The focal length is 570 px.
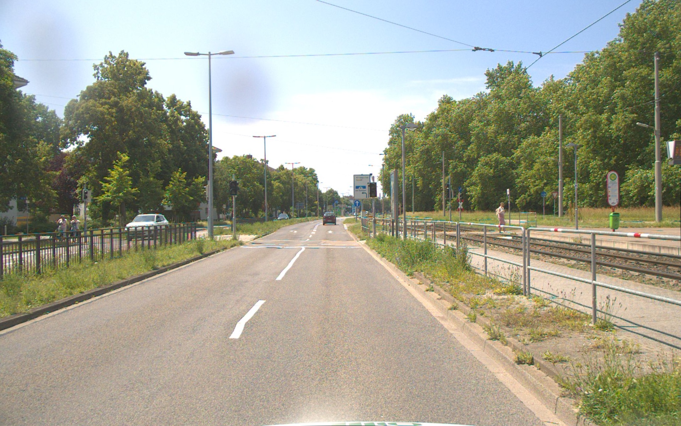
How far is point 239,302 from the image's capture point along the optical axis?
966 cm

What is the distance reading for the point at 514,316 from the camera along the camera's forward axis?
22.0ft

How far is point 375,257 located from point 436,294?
9.71m

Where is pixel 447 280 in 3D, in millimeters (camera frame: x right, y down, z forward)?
(1806, 1208, 10222)

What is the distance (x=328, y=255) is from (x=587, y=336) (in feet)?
47.4

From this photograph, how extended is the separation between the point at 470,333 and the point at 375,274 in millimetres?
6944

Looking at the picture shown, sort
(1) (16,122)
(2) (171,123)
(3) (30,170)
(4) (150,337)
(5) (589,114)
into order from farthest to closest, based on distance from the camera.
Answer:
(2) (171,123) > (5) (589,114) > (3) (30,170) > (1) (16,122) > (4) (150,337)

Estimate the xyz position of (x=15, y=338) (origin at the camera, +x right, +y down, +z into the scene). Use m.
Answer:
(-3.99, 1.48, 6.91)

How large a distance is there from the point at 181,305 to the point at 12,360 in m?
3.44

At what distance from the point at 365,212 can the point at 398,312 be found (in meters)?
31.6

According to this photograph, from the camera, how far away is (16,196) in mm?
45865

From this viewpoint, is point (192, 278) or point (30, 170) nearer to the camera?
point (192, 278)

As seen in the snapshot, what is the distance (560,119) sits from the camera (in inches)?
2876

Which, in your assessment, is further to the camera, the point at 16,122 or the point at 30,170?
the point at 30,170

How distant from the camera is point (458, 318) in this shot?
7829mm

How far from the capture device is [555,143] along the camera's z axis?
71.9 m

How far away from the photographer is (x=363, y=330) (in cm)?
738

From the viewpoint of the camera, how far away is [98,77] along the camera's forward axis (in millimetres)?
58353

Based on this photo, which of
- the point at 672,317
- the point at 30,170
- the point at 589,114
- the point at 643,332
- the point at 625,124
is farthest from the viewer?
the point at 589,114

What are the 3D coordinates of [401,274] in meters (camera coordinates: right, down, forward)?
(1.34, 1.49, 13.88)

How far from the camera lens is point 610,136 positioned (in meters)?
67.1

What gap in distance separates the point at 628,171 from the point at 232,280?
2301 inches

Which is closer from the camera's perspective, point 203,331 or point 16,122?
point 203,331
